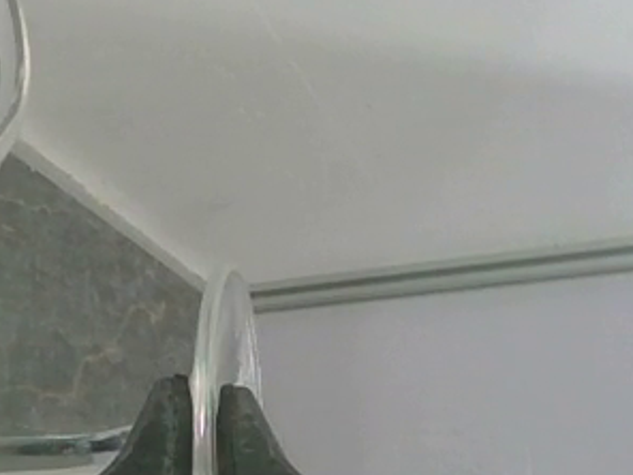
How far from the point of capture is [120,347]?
2.752 ft

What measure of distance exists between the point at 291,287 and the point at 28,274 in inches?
15.76

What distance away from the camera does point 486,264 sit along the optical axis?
1000mm

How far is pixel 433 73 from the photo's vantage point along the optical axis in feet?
2.285

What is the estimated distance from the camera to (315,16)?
63.0cm

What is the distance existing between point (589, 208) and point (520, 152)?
0.130 m

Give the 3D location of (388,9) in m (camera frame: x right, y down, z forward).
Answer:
(0.045, -0.150, 0.627)

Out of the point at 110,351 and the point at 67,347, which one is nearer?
the point at 67,347

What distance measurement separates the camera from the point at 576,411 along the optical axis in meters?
0.933

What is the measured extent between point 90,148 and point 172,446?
0.699 metres

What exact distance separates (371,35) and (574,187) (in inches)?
11.73

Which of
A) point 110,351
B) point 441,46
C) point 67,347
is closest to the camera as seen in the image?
point 441,46

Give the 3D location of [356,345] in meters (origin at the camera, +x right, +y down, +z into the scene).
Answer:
(0.041, 0.121, 1.038)

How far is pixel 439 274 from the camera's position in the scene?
1.014 meters

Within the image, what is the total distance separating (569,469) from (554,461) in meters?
0.016

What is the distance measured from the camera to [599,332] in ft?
3.134

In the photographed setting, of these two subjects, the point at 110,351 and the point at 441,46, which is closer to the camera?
the point at 441,46

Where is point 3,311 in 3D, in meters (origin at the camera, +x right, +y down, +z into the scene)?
(-0.239, 0.056, 0.681)

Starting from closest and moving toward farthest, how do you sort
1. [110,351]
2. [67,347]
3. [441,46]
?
[441,46] → [67,347] → [110,351]

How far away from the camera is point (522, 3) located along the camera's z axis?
2.051ft

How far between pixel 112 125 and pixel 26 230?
0.360 feet

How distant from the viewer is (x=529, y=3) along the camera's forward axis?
2.052 feet
